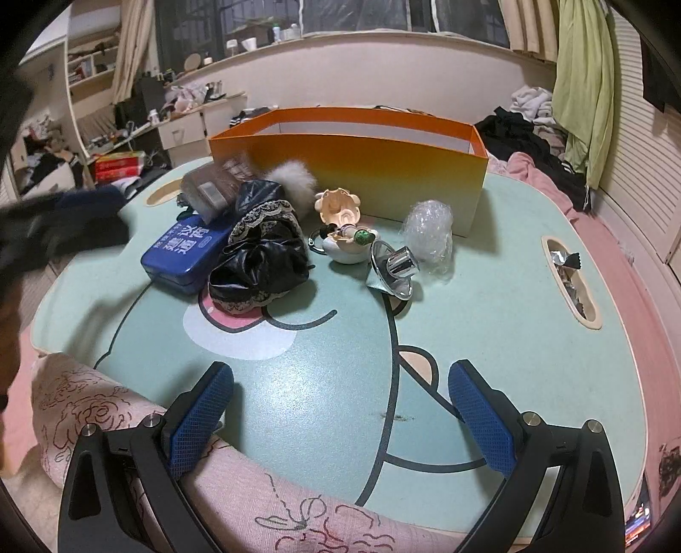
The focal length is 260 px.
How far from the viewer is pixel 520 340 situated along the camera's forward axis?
11.8 cm

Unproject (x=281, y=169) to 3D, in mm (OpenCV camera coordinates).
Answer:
(-44, -89, 176)

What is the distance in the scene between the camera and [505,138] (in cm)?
80.1

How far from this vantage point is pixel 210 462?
0.231 ft

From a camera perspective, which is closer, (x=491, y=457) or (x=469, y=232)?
(x=491, y=457)

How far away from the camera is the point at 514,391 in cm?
9.9

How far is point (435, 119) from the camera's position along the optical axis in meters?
0.212

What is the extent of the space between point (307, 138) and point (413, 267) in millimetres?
116

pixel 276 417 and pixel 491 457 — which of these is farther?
pixel 276 417

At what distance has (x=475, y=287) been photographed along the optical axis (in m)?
0.147

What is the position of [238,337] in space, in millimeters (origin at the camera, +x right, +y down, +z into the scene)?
(-54, 25, 131)

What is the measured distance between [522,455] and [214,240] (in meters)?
0.187

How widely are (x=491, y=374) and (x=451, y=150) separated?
128mm

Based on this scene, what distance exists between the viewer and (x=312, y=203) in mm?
183

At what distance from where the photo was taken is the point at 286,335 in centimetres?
13.1

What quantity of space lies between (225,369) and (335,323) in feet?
0.196

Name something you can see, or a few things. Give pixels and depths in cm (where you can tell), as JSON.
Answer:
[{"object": "brown packet", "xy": [217, 183], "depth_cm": 16.3}, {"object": "grey fur pom-pom", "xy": [292, 179], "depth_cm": 17.0}, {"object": "crumpled black lace-trimmed cloth", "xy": [260, 260]}, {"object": "orange cardboard box", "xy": [349, 160], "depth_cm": 16.1}, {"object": "mint-green cartoon-printed table", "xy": [490, 323], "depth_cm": 12.8}, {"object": "small cream figurine", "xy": [343, 221]}]

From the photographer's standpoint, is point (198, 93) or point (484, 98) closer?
point (484, 98)
